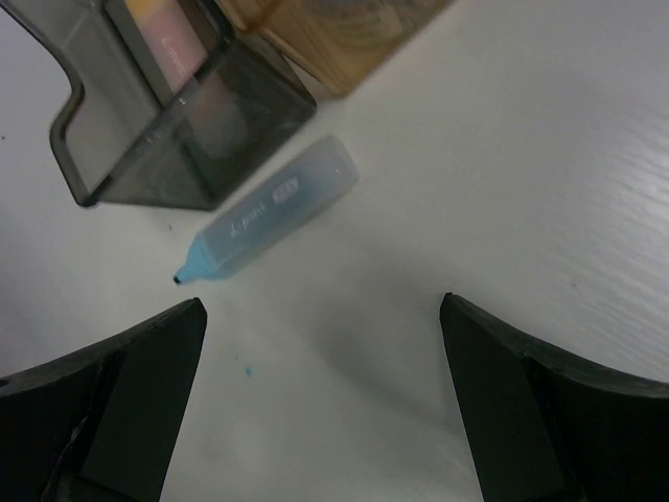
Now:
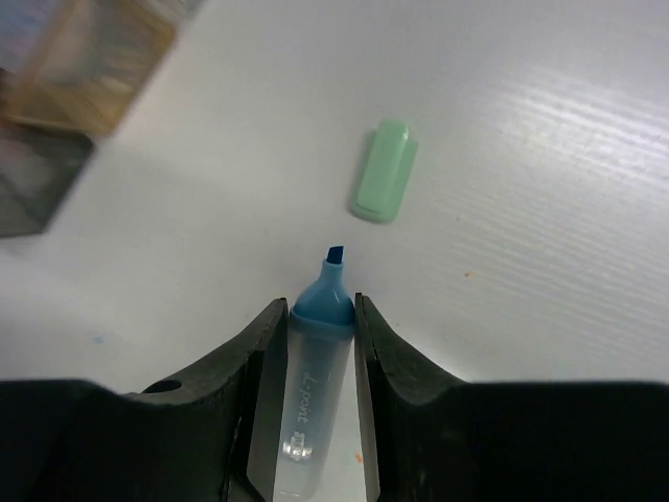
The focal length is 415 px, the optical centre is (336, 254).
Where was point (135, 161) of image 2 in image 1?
[371, 136]
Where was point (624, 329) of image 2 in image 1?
out of view
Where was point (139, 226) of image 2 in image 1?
[353, 229]
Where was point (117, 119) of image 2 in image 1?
[362, 73]
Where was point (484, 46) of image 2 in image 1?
out of view
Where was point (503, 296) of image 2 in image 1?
out of view
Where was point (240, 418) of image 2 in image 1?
on the gripper
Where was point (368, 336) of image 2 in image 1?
on the gripper
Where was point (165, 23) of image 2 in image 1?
out of view
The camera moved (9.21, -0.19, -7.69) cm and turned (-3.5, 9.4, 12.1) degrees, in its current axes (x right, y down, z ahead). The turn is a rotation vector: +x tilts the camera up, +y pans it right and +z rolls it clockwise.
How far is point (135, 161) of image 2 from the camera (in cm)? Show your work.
Same point in image 1: (371, 136)
Lens distortion: small
Without the rotation = (371, 136) rotated by (3.5, -9.4, -12.1) degrees = (274, 110)
Disparity in x = 274 - 135 = 139 px
Pixels from centre = 274 - 336 = -62 px
Depth = (focal length * move right - pixels from centre * move ahead) / disparity = (415 * 9.21 - (-62) * (-7.69)) / 139 = (3822.15 - 476.78) / 139 = 3345.37 / 139 = 24.1 cm
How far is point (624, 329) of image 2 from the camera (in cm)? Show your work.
Same point in image 1: out of view, so can't triangulate
Depth by eye ~ 18.5 cm
